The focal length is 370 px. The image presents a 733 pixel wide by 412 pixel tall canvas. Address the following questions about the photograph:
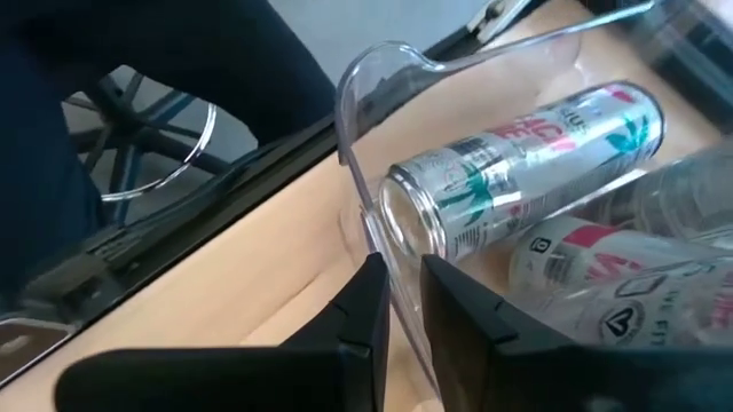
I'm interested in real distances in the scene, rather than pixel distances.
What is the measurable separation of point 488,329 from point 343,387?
0.035 metres

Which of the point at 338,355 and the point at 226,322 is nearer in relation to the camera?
the point at 338,355

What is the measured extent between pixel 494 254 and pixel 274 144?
13.4 centimetres

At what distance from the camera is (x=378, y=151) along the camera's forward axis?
0.710ft

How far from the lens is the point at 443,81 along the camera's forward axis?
0.760 feet

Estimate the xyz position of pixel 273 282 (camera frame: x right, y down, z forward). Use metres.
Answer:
(-0.049, 0.037, 0.182)

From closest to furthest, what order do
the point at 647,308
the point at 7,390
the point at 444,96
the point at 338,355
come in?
the point at 338,355 < the point at 647,308 < the point at 7,390 < the point at 444,96

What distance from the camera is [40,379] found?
0.505 ft

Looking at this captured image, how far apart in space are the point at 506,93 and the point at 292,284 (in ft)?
0.576

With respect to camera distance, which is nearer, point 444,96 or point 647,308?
point 647,308

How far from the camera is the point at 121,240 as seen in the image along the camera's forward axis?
0.554 ft

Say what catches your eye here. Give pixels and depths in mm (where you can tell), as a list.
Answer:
- bin (377, 172)
- cans (520, 160): 172 mm

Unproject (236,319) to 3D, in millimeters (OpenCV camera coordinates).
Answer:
(-64, 54, 174)

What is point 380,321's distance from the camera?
71mm

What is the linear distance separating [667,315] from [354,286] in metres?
0.100

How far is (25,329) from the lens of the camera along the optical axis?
0.146 meters

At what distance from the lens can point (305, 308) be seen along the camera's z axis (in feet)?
0.593

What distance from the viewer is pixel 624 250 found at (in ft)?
0.491
